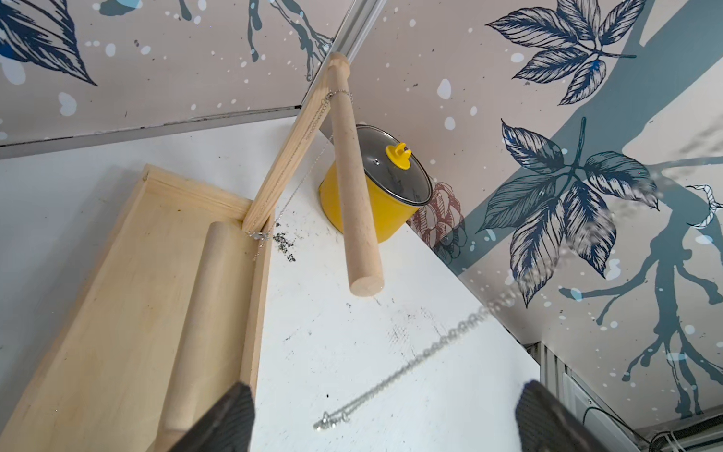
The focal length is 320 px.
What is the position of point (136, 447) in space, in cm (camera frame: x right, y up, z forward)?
(-17.3, -16.0, 27.2)

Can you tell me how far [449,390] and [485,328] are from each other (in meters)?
0.181

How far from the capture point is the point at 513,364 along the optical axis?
60.2cm

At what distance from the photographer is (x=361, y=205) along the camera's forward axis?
185 mm

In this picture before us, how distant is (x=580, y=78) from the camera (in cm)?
48.5

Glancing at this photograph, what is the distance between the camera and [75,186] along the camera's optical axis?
14.29 inches

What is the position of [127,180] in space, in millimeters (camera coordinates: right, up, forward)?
(-273, 51, 400)

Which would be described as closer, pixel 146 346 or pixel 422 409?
pixel 146 346

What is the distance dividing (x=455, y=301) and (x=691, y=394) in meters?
0.490

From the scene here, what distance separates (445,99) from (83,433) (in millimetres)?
633

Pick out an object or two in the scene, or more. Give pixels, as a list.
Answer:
- thin necklace [335, 95]
- blurred chain [425, 354]

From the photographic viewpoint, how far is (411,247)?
2.109ft

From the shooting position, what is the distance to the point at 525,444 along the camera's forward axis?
91mm

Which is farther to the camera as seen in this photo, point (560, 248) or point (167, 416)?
point (560, 248)

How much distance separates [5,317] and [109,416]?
0.109m

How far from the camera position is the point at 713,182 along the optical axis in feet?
1.479

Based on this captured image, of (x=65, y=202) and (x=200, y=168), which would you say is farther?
(x=200, y=168)

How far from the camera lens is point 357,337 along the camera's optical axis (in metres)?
0.446
